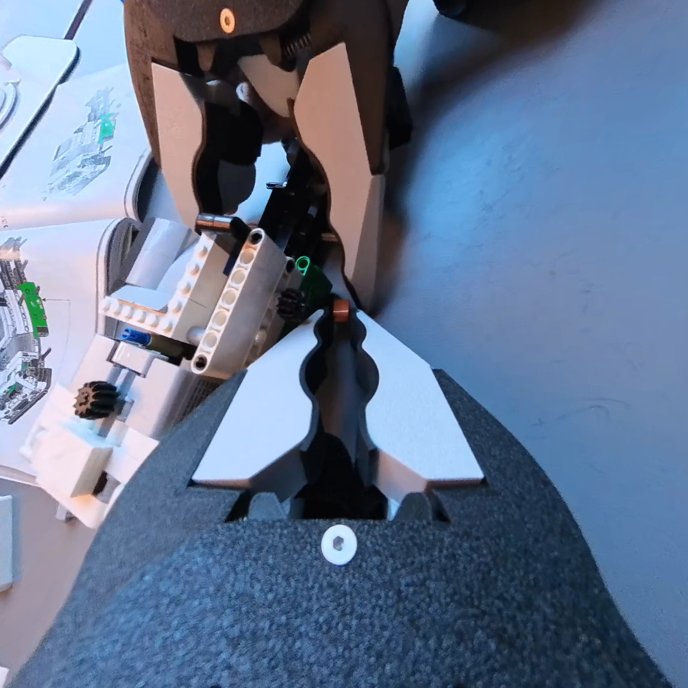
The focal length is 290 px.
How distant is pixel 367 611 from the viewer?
42 mm

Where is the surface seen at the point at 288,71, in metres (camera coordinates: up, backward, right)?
(0.106, -0.112, -0.021)

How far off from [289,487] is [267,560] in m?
0.023

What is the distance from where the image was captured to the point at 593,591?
0.048m

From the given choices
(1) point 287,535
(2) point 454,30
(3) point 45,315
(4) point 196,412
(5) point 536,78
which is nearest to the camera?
(1) point 287,535

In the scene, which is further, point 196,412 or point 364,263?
point 364,263

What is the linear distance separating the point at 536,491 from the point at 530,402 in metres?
0.078

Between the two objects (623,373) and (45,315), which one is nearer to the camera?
(623,373)

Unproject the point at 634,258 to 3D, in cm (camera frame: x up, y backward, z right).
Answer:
(3.9, -13.0, 13.0)

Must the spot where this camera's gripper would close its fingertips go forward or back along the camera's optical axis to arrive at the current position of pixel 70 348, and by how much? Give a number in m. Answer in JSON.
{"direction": "forward", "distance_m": 0.054}

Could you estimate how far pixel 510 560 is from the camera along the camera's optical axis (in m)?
0.048

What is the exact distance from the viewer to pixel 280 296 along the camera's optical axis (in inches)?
4.66

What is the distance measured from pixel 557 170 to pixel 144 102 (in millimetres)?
199

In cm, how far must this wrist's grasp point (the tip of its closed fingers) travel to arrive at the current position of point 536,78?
17.4

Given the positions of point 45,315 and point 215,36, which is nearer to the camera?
point 215,36

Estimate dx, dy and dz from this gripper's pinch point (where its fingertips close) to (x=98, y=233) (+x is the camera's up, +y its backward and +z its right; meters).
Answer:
(0.065, -0.054, -0.176)

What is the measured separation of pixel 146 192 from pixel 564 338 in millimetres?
303

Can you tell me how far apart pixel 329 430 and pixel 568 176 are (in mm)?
177

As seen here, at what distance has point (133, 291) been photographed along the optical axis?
119 mm

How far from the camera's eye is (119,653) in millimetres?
39

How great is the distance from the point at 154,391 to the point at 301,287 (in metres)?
0.070

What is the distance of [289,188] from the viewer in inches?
6.46

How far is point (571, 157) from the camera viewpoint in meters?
0.148

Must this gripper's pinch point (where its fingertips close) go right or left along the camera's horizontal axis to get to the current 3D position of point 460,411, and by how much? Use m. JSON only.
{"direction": "right", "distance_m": 0.033}

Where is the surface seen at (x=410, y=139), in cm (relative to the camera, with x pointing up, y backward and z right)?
(12.5, -17.7, 4.1)

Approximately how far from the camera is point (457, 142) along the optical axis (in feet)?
0.550

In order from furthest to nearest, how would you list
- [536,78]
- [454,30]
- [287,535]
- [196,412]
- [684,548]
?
[454,30] → [536,78] → [684,548] → [196,412] → [287,535]
